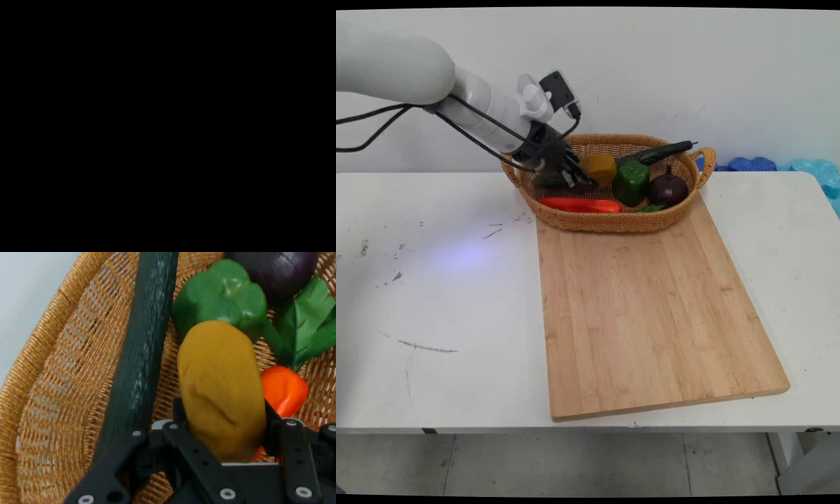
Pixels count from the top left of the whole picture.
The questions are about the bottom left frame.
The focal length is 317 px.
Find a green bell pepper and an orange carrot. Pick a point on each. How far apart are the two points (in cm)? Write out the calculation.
Green bell pepper: at (220, 297), depth: about 24.3 cm
Orange carrot: at (284, 391), depth: about 24.6 cm
Difference in the image plane: about 8.8 cm
Depth difference = 24.6 - 24.3 = 0.3 cm
Total distance = sqrt(difference in the image plane^2 + depth difference^2) = sqrt(8.8^2 + 0.3^2) = 8.8 cm
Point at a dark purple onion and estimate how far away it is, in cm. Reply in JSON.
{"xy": [272, 270], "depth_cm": 26.5}
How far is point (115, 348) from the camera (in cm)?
32.2
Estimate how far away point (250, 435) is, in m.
0.159
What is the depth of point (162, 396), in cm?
30.9
